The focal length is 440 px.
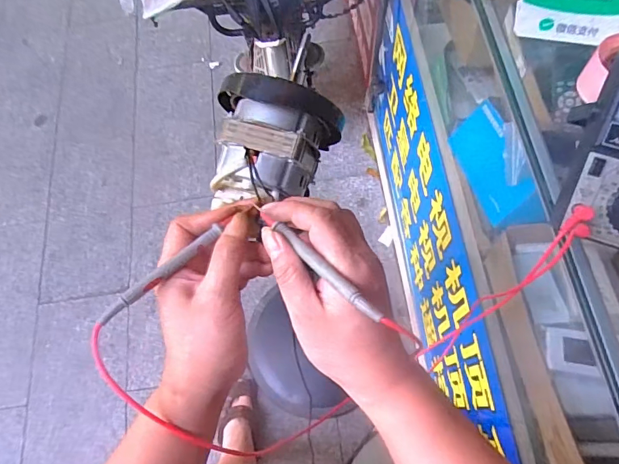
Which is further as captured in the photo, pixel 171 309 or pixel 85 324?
pixel 85 324

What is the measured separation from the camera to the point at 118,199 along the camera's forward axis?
1.604 metres

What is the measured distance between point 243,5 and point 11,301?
1.217m

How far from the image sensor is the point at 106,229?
5.071ft

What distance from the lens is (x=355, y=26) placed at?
1816 mm

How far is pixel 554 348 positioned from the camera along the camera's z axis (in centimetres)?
50.8

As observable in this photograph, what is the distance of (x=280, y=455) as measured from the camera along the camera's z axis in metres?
1.258

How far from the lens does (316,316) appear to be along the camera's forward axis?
30.5 centimetres

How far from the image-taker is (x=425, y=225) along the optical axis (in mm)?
986

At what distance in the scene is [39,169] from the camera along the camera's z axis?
1.675 meters

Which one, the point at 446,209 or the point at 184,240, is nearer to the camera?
the point at 184,240

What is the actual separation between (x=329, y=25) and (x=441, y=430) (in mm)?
1890

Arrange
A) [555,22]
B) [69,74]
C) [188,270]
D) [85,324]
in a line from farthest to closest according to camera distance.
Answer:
[69,74], [85,324], [555,22], [188,270]

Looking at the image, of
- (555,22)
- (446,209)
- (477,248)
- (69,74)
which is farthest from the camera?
(69,74)

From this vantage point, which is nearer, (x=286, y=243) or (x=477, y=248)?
(x=286, y=243)

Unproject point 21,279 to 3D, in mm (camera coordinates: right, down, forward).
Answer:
(-965, 158, 1478)

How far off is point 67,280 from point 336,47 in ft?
4.614

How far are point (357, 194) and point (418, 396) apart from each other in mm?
1324

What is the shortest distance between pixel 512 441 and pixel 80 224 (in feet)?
4.863

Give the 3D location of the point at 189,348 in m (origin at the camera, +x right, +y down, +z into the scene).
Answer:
(-0.085, 0.083, 0.312)

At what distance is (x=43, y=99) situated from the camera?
6.029ft

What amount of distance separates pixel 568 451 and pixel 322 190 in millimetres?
1233

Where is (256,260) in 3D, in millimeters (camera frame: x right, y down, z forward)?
(-44, 24, 367)
